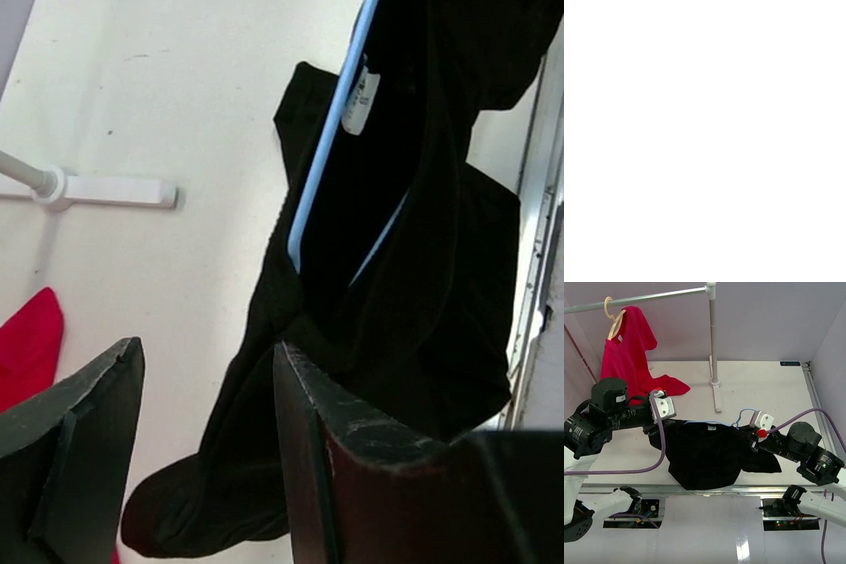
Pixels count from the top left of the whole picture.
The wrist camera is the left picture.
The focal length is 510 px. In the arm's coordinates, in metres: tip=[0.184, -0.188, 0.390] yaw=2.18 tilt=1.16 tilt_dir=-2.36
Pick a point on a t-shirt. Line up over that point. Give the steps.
T-shirt: pixel (428, 278)
Spot straight below the gripper: (234, 361)
Gap right in the image ≈ 0.064 m
Gap up in the image ≈ 0.043 m
Image right, in the arm's axes = (cos(yaw), sin(yaw)) = (cos(2.18), sin(2.18)) = (-0.572, 0.820)
Image up, in the arm's axes = (-sin(yaw), cos(yaw)) = (-0.820, -0.572)
Move = gap right × image right + gap up × image up = 0.064 × (-0.572, 0.820) + 0.043 × (-0.820, -0.572) = (-0.072, 0.028) m
Target = tip + move = (0.184, -0.188) + (-0.072, 0.028) = (0.112, -0.160) m
Length of the move = √((-0.072)² + 0.028²) = 0.077 m
Lined up before the move (within 0.02 m)? 0.077 ≥ 0.02, so no
